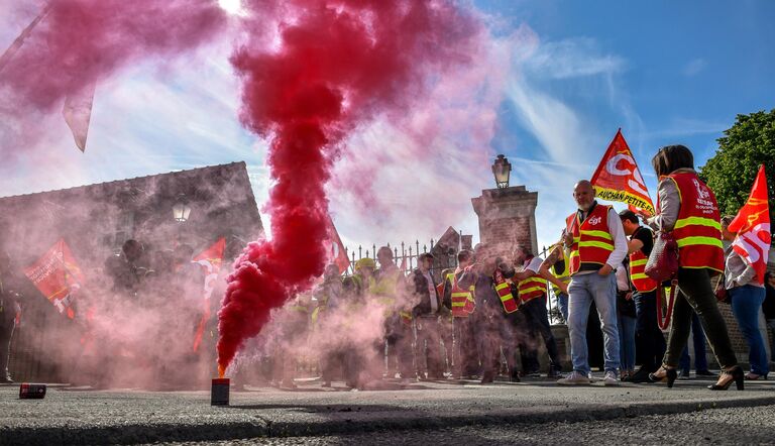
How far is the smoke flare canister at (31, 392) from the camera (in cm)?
470.7
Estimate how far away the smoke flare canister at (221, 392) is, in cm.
371.3
